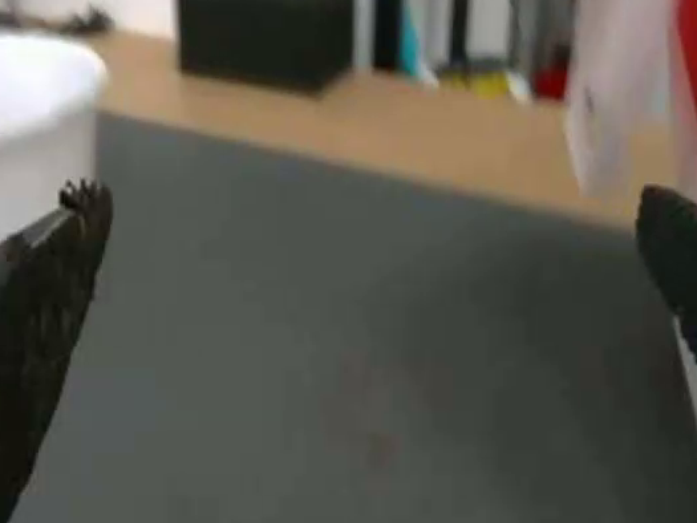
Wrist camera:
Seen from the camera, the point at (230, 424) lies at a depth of 361 millimetres.
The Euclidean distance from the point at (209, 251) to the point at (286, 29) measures 335 millimetres.
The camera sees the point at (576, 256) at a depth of 503 millimetres.
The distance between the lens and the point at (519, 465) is 342 millimetres.
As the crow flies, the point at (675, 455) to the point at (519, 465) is 83 millimetres.
